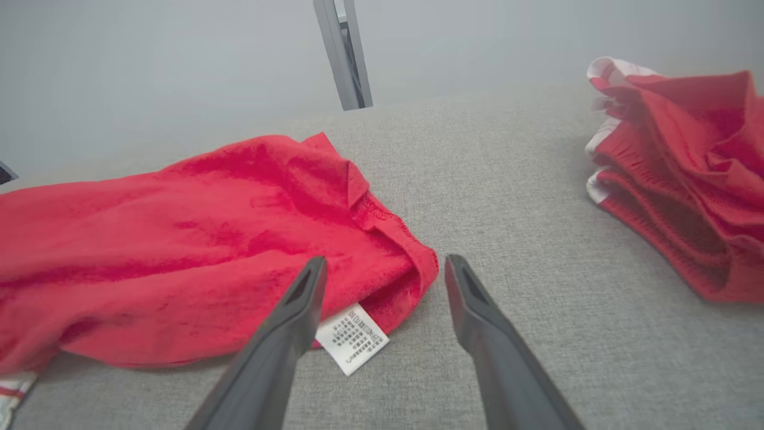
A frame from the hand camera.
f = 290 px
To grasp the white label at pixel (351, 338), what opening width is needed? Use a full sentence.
The true width of the white label at pixel (351, 338) is 2.5 centimetres.
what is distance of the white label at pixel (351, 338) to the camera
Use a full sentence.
Measured from the camera, the white label at pixel (351, 338) is 13.8 centimetres away.
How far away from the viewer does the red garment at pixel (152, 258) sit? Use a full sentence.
The z-distance from the camera to the red garment at pixel (152, 258) is 15.8 centimetres.
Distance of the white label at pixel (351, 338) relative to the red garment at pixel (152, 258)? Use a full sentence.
From the red garment at pixel (152, 258) to the white label at pixel (351, 338) it is 11.8 centimetres.
